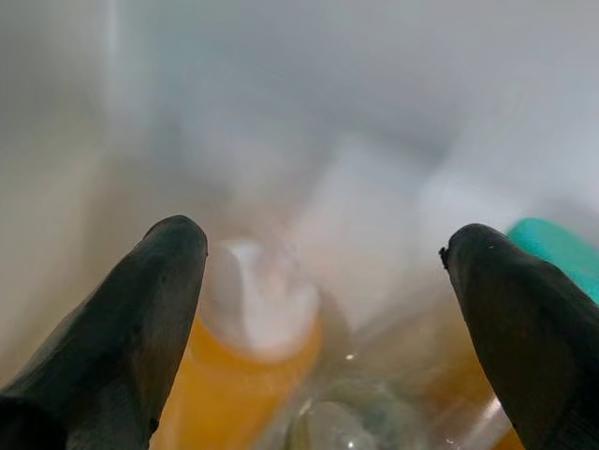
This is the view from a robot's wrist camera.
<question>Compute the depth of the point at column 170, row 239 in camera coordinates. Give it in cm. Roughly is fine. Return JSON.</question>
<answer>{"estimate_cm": 8}</answer>
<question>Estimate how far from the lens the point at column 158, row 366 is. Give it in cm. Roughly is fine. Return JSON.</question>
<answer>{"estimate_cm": 7}</answer>
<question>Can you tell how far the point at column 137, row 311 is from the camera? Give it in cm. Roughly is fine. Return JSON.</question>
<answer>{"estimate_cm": 6}</answer>
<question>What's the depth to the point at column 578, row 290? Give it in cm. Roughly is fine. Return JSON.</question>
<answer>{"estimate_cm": 7}</answer>
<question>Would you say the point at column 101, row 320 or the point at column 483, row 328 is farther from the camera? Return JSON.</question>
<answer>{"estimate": "point at column 483, row 328"}</answer>
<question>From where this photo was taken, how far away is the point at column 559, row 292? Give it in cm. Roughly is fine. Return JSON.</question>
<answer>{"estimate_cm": 7}</answer>
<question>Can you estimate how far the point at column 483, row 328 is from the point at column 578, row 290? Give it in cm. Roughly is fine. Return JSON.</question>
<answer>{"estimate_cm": 2}</answer>
